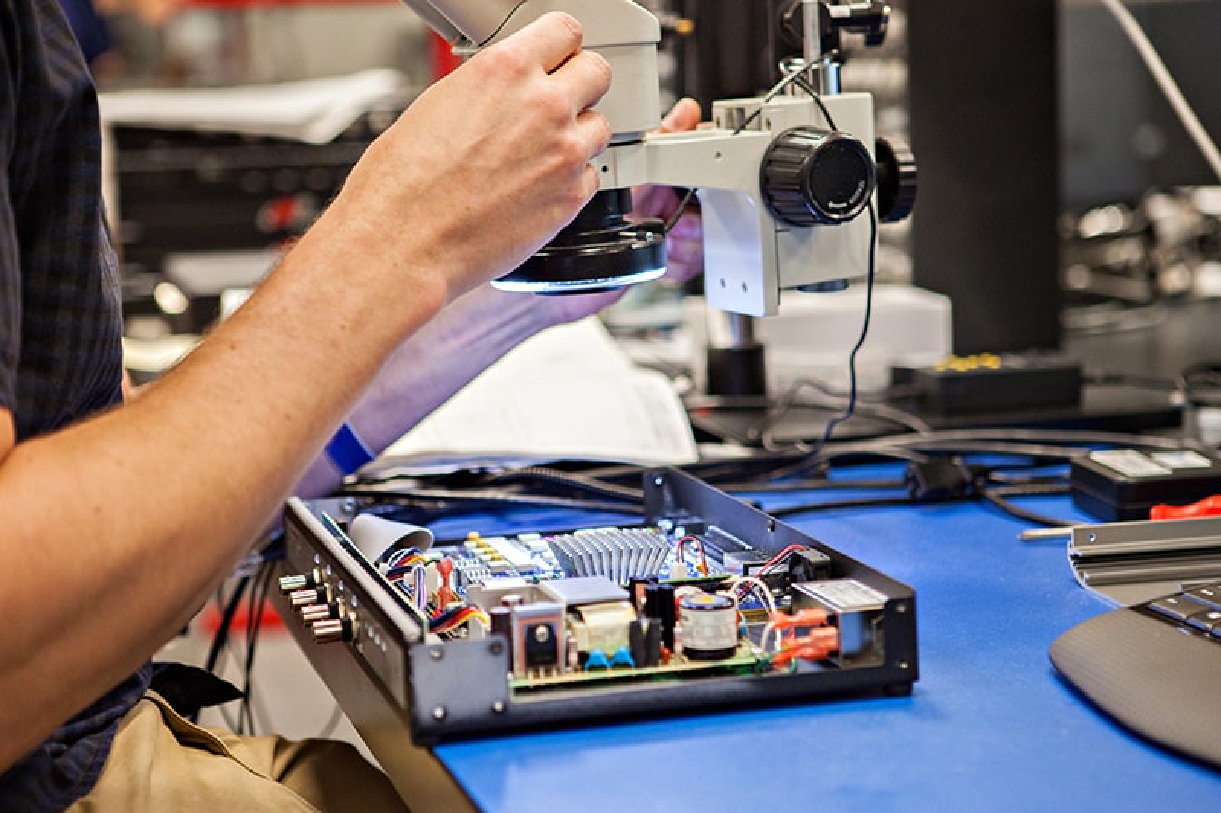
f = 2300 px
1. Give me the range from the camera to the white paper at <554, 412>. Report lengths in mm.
around 1765 millimetres
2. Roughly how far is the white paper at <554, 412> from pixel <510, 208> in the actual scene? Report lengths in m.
around 0.523 metres
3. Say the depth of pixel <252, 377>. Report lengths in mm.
around 1166 millimetres
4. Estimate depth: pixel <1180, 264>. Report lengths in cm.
around 246.7 centimetres
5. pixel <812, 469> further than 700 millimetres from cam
yes
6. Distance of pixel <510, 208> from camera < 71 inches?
yes
